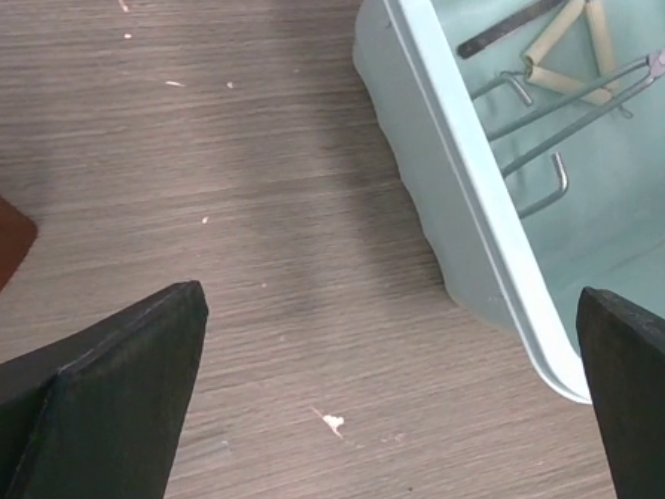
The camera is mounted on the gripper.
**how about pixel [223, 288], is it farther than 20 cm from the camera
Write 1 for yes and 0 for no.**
1

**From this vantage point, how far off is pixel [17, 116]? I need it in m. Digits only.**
0.326

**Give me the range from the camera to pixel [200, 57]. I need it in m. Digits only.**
0.343

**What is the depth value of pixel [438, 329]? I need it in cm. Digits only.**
36.7

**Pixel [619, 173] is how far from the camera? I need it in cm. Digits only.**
38.7

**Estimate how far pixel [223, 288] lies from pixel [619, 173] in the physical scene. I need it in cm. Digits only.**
25.1

